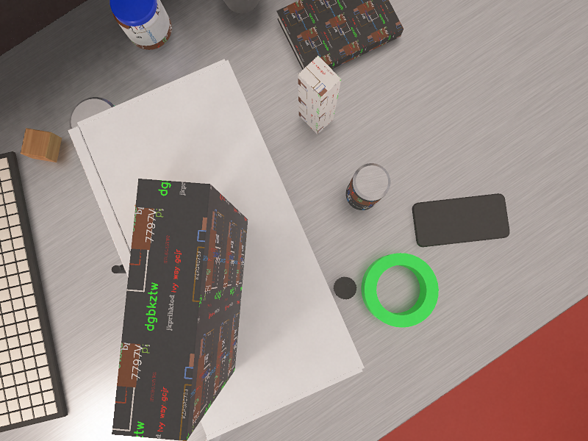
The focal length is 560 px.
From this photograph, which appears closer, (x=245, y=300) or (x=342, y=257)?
(x=245, y=300)

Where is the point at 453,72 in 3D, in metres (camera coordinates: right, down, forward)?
(0.264, -0.245, 0.933)

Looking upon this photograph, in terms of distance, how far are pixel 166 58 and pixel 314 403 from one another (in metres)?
0.615

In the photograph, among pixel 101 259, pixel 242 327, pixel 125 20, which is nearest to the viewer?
pixel 242 327

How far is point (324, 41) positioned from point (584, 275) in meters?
0.561

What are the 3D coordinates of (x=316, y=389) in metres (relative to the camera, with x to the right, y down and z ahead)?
(0.026, 0.200, 0.664)

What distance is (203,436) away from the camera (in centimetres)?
88.7

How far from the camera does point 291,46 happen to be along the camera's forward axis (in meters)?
0.941

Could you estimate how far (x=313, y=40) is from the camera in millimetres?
911

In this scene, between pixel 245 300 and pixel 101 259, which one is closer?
pixel 245 300

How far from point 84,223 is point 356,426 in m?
0.545

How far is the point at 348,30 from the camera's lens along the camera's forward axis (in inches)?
35.88

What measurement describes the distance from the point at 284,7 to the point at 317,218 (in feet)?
1.140

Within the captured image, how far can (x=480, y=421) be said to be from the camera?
5.532 ft

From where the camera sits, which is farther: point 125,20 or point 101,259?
point 101,259

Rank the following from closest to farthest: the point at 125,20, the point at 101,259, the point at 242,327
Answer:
the point at 242,327 < the point at 125,20 < the point at 101,259

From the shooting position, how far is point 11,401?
88.0cm

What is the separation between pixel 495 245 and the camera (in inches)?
35.69

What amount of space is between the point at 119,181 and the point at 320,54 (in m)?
0.403

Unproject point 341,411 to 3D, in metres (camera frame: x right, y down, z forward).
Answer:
(0.075, 0.300, 0.887)

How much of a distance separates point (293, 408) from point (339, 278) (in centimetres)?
21.7

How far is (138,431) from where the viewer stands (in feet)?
1.279

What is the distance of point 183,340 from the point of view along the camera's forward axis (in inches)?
15.55
